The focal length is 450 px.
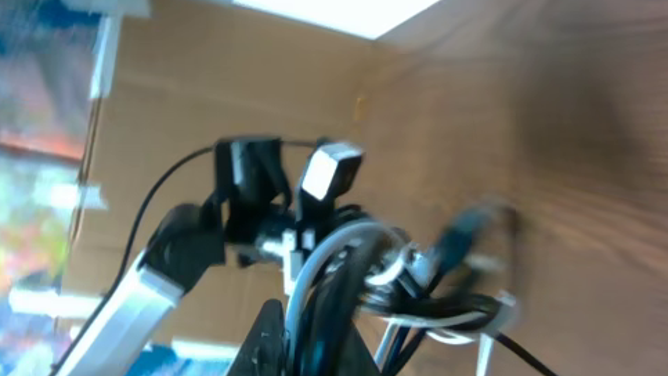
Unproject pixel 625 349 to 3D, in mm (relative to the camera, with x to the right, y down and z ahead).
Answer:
(224, 124, 373)

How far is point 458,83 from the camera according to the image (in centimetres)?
68.3

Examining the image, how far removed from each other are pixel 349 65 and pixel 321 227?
0.770m

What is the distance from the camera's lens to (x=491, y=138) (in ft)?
1.910

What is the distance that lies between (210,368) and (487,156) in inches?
34.52

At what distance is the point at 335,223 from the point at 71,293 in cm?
88.7

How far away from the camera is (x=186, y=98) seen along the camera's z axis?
3.240 feet

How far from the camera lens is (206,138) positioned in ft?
3.330

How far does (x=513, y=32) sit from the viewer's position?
578mm

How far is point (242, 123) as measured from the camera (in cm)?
103.1

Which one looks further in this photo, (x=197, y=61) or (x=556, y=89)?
(x=197, y=61)

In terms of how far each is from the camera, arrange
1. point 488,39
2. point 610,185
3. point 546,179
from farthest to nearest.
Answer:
point 488,39 > point 546,179 > point 610,185

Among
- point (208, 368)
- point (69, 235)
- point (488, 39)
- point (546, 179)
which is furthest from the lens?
point (208, 368)

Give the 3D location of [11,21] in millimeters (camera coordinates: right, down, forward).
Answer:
(-773, -400, 984)

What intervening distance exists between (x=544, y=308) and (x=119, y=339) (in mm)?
407

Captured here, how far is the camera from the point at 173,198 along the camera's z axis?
101.5 cm

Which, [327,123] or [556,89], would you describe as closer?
[556,89]

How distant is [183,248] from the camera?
40.6cm

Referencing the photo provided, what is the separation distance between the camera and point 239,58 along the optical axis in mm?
1005

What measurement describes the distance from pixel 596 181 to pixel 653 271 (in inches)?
3.62

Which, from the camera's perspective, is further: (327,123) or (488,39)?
(327,123)

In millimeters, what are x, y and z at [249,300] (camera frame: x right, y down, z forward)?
(-209, 277, 1103)

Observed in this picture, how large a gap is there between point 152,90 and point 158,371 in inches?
26.66
